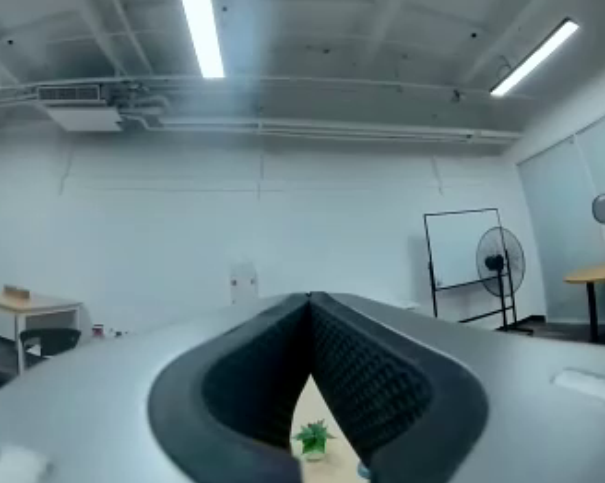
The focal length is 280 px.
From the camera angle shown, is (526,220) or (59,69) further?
(526,220)

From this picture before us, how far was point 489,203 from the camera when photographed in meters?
3.691

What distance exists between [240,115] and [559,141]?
441.6cm

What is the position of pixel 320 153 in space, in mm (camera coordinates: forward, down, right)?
(3429, -1113, 225)

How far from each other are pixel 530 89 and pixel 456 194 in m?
2.031

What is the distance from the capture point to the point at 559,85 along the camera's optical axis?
2.527 metres

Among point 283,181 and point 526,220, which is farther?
point 526,220

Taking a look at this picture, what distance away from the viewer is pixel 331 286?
3.281 m

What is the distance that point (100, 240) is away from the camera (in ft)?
9.742

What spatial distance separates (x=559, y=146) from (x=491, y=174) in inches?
43.79

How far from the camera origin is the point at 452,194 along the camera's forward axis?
3631 mm

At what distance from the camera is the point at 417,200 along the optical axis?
355.6 cm

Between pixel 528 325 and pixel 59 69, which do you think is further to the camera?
pixel 528 325

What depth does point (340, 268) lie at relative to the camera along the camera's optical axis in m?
3.318

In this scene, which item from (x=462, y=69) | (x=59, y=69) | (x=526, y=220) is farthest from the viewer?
(x=526, y=220)

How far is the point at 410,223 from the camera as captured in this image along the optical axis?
3.501 m

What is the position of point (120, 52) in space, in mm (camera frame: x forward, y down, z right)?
(2298, -1963, -2104)

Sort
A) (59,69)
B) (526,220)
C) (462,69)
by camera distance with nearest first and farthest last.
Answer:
(59,69) → (462,69) → (526,220)

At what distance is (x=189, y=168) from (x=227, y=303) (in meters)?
1.643

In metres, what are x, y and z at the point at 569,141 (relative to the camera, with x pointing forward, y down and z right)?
(2.660, -1.072, 3.582)

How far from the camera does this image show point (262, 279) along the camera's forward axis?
3182 millimetres

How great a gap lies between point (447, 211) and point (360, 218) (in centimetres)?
130.1

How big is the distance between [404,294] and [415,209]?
3.610 feet
